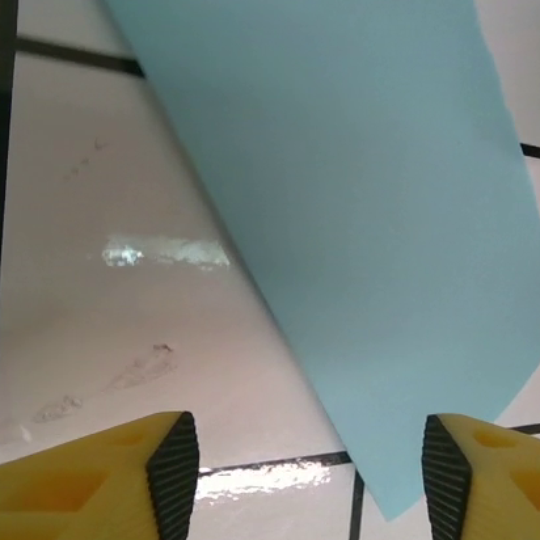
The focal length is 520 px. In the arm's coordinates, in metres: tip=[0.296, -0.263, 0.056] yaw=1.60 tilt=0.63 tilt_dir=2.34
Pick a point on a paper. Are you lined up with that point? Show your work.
Paper: pixel (404, 488)
Spot straight below the gripper: (224, 371)
Error right in the image ~ 0.060 m
Error up in the image ~ -0.047 m
Image right, in the arm's axes = (cos(yaw), sin(yaw)) = (cos(1.60), sin(1.60)) = (-0.029, 1.000)
Image up, in the arm's axes = (-sin(yaw), cos(yaw)) = (-1.000, -0.029)
Move = error right * image right + error up * image up = 0.060 * (-0.029, 1.000) + (-0.047) * (-1.000, -0.029) = (0.045, 0.061) m
Target = tip + move = (0.296, -0.263) + (0.045, 0.061) = (0.341, -0.202) m
Length of the move = sqrt(0.045**2 + 0.061**2) = 0.076 m
Lined up (within 0.02 m)? 0.076 >= 0.02, so no
